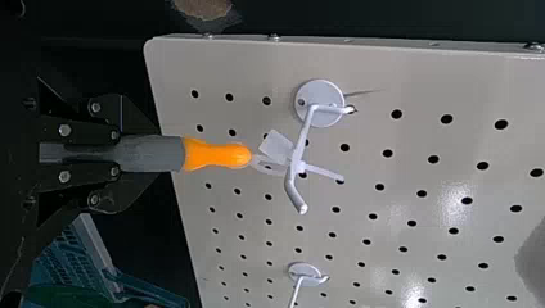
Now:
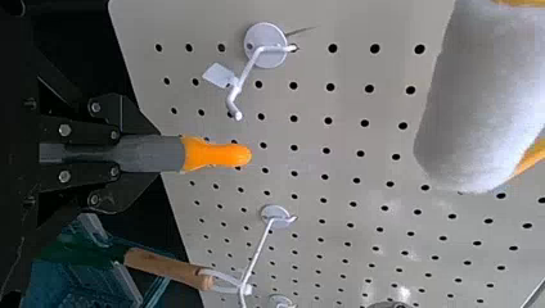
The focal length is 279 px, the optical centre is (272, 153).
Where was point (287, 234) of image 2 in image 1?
[315, 292]
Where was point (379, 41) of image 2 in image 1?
[453, 113]
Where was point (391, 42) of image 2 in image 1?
[467, 115]
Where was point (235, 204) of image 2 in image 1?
[261, 257]
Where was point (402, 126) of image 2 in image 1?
[466, 201]
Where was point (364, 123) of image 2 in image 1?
[421, 194]
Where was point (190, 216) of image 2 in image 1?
[209, 262]
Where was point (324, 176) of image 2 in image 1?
[366, 241]
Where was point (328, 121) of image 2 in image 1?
[379, 187]
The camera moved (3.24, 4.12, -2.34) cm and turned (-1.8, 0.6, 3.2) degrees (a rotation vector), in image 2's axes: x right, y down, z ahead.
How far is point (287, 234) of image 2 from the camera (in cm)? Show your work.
In image 1: (315, 292)
Lens distortion: small
Corrected for the turn = (315, 292) rotated by (1.8, -0.6, -3.2) degrees = (319, 279)
Shift in y = 279 - 234 = 45 px
Pixels from centre = 279 - 153 = 126 px
Depth = (focal length × move down - pixels from centre × move ahead) / shift = (279 × 4.12 - 126 × (-2.34)) / 45 = (1149.48 - (-294.84)) / 45 = 1444.32 / 45 = 32.1 cm
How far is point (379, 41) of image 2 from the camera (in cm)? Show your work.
In image 1: (453, 113)
Lens distortion: small
Corrected for the turn = (453, 113) rotated by (1.8, -0.6, -3.2) degrees = (447, 94)
Shift in x = 447 - 379 = 68 px
Pixels from centre = 447 - 272 = 175 px
Depth = (focal length × move right - pixels from centre × move ahead) / shift = (279 × 3.24 - 175 × (-2.34)) / 68 = (903.96 - (-409.5)) / 68 = 1313.46 / 68 = 19.3 cm
